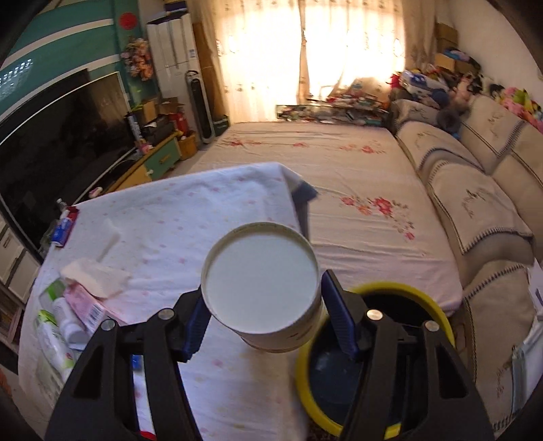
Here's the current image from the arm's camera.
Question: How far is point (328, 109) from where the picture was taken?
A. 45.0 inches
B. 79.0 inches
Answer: B

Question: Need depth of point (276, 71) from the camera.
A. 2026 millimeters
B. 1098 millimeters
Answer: A

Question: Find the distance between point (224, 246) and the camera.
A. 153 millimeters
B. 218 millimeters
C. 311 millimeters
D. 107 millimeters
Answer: D

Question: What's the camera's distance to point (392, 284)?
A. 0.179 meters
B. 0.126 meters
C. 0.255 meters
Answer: C

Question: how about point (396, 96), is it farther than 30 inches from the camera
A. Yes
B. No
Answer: A

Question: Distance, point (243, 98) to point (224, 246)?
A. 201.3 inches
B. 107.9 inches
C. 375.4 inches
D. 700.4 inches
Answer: B

